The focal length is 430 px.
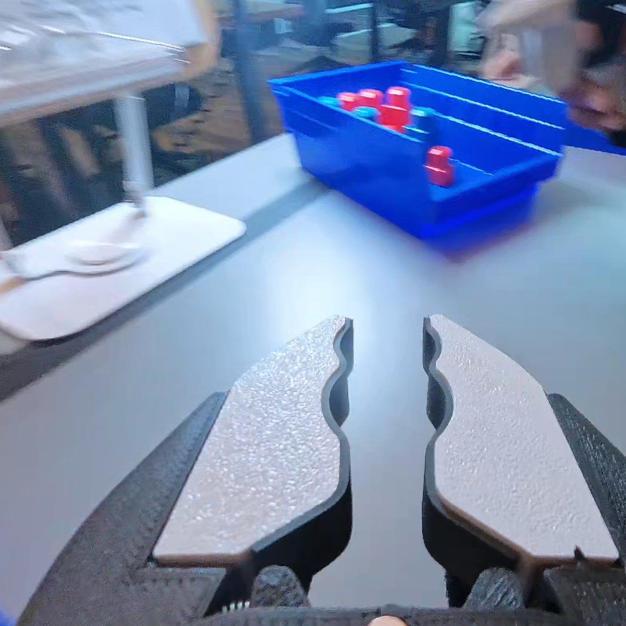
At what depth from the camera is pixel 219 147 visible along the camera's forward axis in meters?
2.71

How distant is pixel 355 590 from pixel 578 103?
1.236ft

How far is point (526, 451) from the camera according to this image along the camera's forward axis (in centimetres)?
7.2

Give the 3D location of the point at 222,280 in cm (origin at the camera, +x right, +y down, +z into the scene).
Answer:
(-7.8, -2.6, 42.6)

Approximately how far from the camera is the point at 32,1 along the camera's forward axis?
1.146 ft

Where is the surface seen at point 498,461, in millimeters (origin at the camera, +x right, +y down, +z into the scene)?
(34, 27, 71)

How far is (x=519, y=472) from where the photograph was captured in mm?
69

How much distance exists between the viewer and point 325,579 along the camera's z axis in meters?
0.21

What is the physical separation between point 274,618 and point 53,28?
41.9 centimetres

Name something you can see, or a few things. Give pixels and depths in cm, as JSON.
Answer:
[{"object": "mega blocks", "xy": [390, 108], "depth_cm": 61.8}, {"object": "blue bin", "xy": [376, 175], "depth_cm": 47.0}, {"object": "white stand", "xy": [98, 264], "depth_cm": 45.2}, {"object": "grey bench", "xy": [571, 308], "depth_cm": 34.0}]

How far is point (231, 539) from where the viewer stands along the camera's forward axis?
0.215 ft

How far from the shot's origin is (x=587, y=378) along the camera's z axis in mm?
280

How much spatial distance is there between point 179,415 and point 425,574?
0.19 metres

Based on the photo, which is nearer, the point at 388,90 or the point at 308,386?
the point at 308,386

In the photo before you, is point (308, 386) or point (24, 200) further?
point (24, 200)

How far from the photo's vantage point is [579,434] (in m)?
0.07

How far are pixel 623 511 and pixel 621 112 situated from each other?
373mm
